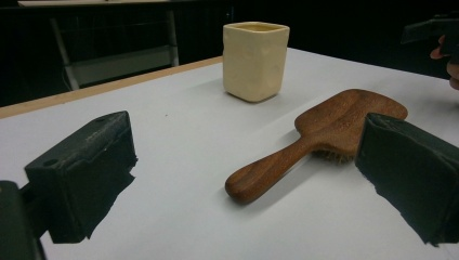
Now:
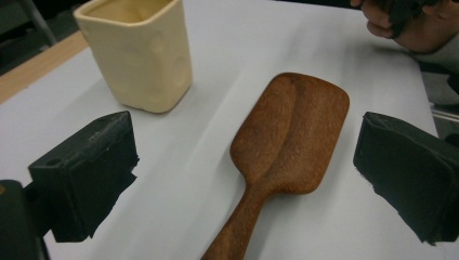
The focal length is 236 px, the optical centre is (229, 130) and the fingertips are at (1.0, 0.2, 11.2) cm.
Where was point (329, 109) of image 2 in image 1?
[384, 111]
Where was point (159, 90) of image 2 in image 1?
[256, 81]
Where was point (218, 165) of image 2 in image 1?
[282, 136]
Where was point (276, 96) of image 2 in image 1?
[341, 97]
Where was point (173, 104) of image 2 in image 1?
[261, 99]
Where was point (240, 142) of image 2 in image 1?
[305, 115]
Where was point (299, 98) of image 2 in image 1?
[360, 100]
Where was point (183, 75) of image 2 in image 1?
[275, 80]
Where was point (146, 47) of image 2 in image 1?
[259, 47]
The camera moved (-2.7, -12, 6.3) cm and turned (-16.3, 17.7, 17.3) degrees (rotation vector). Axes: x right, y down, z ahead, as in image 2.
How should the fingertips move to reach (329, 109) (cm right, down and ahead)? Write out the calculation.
In image 1: (384, 111)
Lens distortion: small
With the camera's turn undone = (384, 111) rotated by (16.3, -17.7, -17.3) degrees = (283, 14)
Parallax in y = 14 - 109 = -95 px
Pixels from centre = 14 - 130 = -116 px
Depth = (focal length * move down - pixels from centre * move ahead) / parallax = (236 * (-12) - (-116) * 6.3) / (-95) = (-2832 - (-730.8)) / (-95) = -2101.2 / (-95) = 22.1 cm
Right of the camera = (x - centre x) * depth / focal length = (329 - 229) * 22.1 / 236 = 9.4 cm
Down from the camera = (y - centre y) * depth / focal length = (109 - 130) * 22.1 / 236 = -2.0 cm
From the fingertips = (right, down, depth) - fingertips = (9.4, -2.0, 22.1) - (1.0, 0.2, 11.2) = (8.4, -2.2, 10.9) cm
Would the fingertips close on that exact spot? no
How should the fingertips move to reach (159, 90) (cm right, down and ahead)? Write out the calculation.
In image 1: (256, 81)
Lens distortion: small
With the camera's turn undone = (256, 81) rotated by (16.3, -17.7, -17.3) degrees = (152, 8)
Parallax in y = 8 - 90 = -82 px
Pixels from centre = 8 - 130 = -122 px
Depth = (focal length * move down - pixels from centre * move ahead) / parallax = (236 * (-12) - (-122) * 6.3) / (-82) = (-2832 - (-768.6)) / (-82) = -2063.4 / (-82) = 25.2 cm
Right of the camera = (x - centre x) * depth / focal length = (159 - 229) * 25.2 / 236 = -7.5 cm
Down from the camera = (y - centre y) * depth / focal length = (90 - 130) * 25.2 / 236 = -4.3 cm
From the fingertips = (right, down, depth) - fingertips = (-7.5, -4.3, 25.2) - (1.0, 0.2, 11.2) = (-8.5, -4.5, 14.0) cm
Would the fingertips close on that exact spot? no
